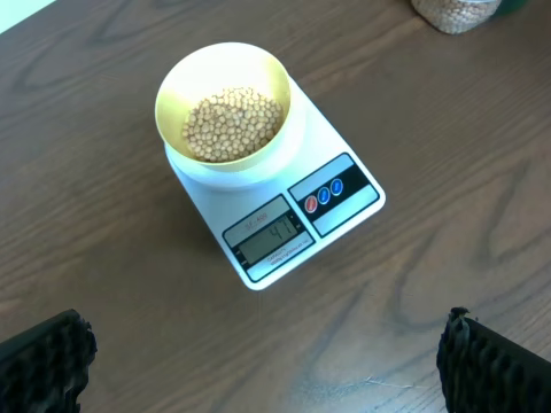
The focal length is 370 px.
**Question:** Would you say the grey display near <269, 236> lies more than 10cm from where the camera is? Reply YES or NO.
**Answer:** YES

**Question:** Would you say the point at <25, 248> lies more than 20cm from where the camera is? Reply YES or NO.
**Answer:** YES

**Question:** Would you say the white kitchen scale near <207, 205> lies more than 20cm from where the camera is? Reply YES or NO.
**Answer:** YES

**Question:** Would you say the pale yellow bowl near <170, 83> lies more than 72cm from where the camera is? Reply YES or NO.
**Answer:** NO

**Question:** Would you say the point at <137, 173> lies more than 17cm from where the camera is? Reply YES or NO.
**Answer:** YES

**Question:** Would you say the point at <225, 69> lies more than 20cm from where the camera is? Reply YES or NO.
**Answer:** YES

